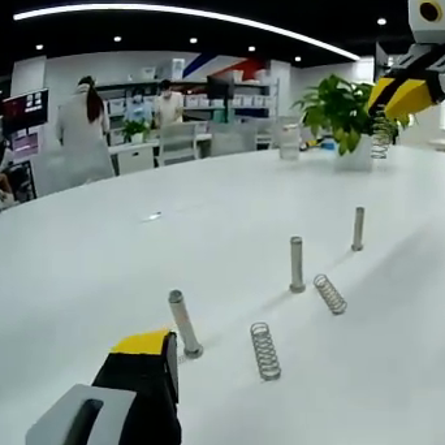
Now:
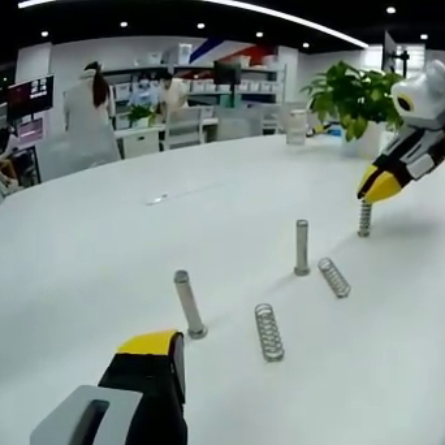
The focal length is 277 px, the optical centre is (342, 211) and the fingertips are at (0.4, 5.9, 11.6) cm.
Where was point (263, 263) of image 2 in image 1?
[258, 281]
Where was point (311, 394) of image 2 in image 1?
[309, 412]
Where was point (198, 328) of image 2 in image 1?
[194, 348]
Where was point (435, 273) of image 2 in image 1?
[433, 288]
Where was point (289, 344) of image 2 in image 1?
[285, 362]
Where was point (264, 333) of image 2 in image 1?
[261, 352]
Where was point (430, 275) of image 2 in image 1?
[428, 289]
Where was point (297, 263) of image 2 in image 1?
[292, 280]
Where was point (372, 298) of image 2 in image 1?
[370, 315]
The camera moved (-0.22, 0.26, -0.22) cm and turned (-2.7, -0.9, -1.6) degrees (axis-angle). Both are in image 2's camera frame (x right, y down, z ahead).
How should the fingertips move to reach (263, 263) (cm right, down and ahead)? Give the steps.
Match in image 1: (258, 281)
Lens distortion: small
Without the rotation = (258, 281) rotated by (2.7, 0.9, 1.6) degrees = (262, 265)
Disparity in y = 265 − 263 = 2 px, too small to triangulate
Estimated depth ≈ 29.5 cm
Right of the camera ≈ -8.8 cm
Down from the camera ≈ 5.8 cm
From the fingertips = (right, down, depth) − fingertips = (-8.8, 5.8, 29.5) − (0.4, 5.9, 11.6) = (-9.2, -0.1, 17.9) cm
Between the fingers? no
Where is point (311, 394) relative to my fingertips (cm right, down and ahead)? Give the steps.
Match in image 1: (309, 412)
Lens distortion: too large to triangulate
Estimated depth ≈ 15.0 cm
Right of the camera ≈ -2.0 cm
Down from the camera ≈ 11.9 cm
From the fingertips = (right, down, depth) − fingertips = (-2.0, 11.9, 15.0) − (0.4, 5.9, 11.6) = (-2.4, 6.0, 3.4) cm
Between the fingers? no
